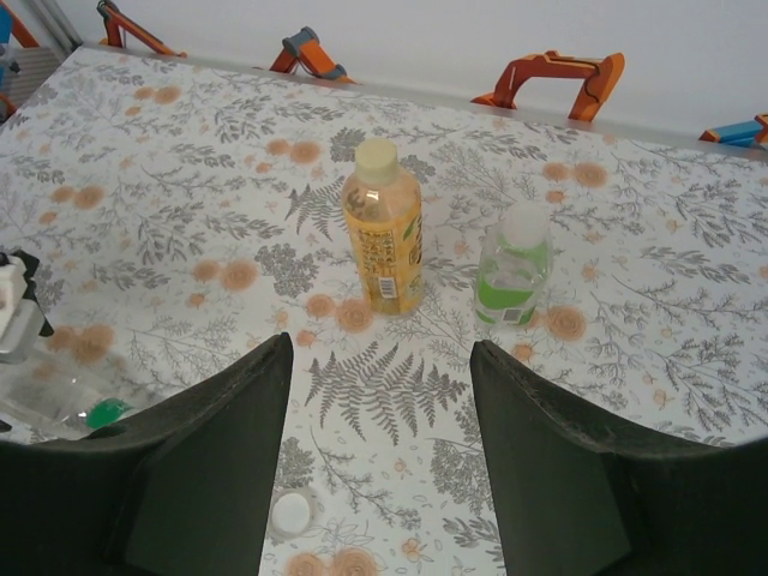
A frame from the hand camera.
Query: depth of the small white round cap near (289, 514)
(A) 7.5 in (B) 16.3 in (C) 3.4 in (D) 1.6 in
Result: (B) 16.3 in
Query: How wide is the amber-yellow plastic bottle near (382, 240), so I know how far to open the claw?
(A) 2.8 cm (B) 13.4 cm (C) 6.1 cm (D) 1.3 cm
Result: (C) 6.1 cm
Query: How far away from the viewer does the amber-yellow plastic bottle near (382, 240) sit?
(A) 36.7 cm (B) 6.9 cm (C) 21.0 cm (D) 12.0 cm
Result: (A) 36.7 cm
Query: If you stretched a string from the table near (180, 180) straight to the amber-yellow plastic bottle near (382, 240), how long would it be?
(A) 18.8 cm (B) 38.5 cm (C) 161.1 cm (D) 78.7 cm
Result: (B) 38.5 cm
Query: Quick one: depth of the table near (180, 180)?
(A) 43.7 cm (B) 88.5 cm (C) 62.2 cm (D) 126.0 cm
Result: (C) 62.2 cm
